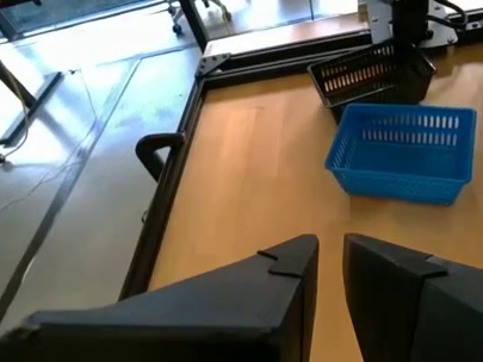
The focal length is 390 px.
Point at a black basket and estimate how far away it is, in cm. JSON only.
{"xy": [381, 74], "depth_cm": 64.1}
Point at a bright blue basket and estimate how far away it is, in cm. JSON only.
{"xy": [400, 157], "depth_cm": 51.1}
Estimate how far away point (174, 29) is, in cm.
326.8
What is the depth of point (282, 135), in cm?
61.2
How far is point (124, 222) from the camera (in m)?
1.974
